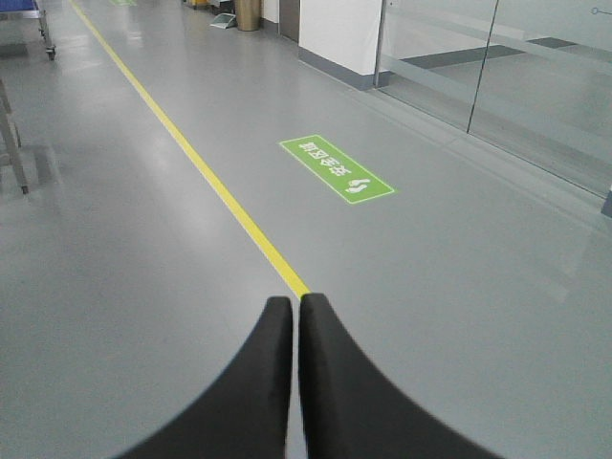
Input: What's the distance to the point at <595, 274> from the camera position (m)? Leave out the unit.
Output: 1.70
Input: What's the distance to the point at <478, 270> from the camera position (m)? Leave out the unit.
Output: 1.70
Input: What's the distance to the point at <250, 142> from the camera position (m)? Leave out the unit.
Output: 2.58
